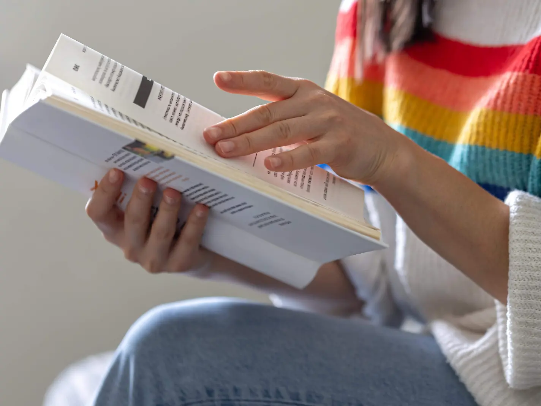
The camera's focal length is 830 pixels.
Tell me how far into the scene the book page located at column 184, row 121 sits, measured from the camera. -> Roughly 19.4 in.
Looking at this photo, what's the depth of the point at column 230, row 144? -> Roughly 19.1 in.
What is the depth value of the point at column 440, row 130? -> Roughly 25.6 in.
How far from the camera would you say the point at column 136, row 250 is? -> Roughly 22.7 in.
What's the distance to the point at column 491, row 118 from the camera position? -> Roughly 23.3 in.
